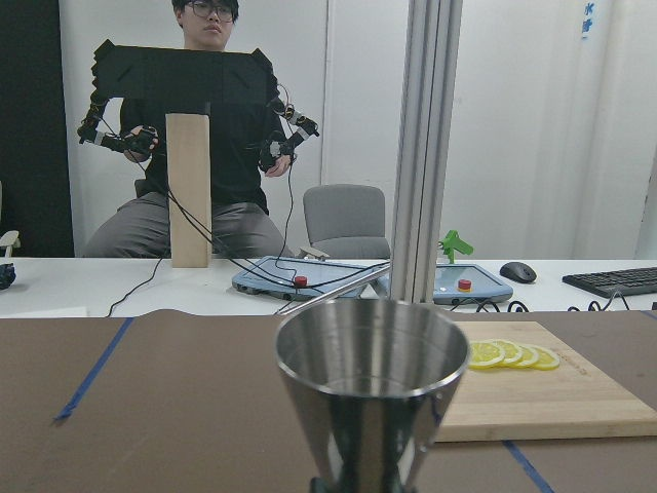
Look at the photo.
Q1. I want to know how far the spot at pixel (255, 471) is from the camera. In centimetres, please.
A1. Around 38.0 cm.

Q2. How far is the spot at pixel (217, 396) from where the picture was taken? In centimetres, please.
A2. Around 48.4 cm.

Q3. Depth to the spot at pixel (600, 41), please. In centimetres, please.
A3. Around 240.4 cm.

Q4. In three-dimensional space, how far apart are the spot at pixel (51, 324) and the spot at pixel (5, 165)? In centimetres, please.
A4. Around 194.8 cm.

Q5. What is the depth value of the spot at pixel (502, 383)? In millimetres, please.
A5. Around 497 mm.

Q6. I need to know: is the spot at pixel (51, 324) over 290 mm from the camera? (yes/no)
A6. Yes.

